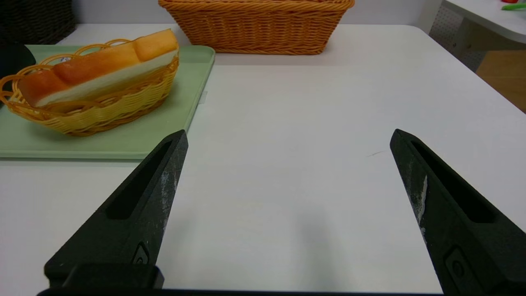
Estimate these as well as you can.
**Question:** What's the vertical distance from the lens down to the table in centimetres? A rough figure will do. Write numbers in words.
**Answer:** nineteen centimetres

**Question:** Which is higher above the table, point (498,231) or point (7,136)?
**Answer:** point (498,231)

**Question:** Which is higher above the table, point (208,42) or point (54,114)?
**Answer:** point (54,114)

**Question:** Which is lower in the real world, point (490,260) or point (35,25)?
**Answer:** point (35,25)

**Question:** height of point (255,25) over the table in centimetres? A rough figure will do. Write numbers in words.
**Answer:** five centimetres

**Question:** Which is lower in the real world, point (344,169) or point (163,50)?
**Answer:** point (344,169)

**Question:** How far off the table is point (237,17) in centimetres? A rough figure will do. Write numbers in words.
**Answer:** seven centimetres

